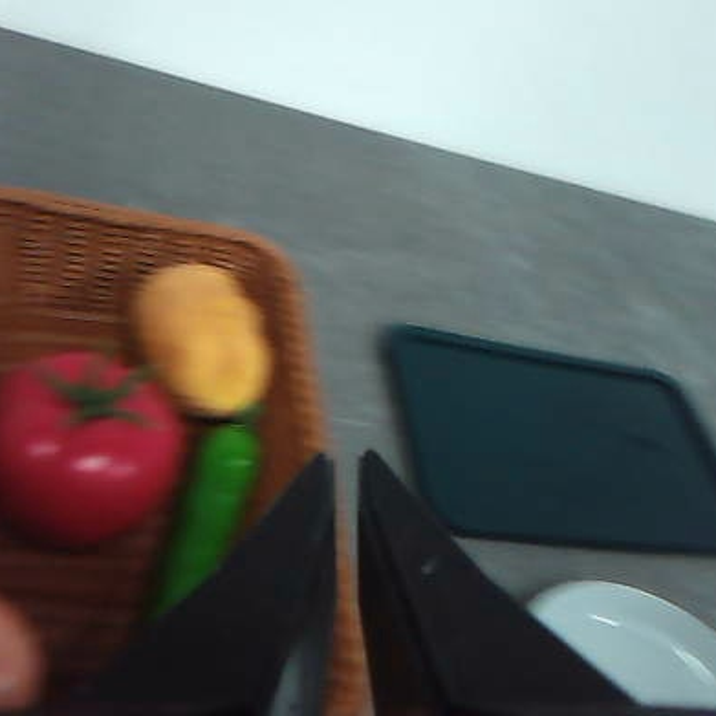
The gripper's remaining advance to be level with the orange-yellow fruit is 28 cm.
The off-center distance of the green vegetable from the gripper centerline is 6 cm to the left.
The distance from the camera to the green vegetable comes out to 38 cm.
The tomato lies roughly 25 cm from the fingertips.
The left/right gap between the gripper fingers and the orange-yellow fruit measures 7 cm to the left.
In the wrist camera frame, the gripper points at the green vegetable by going down.
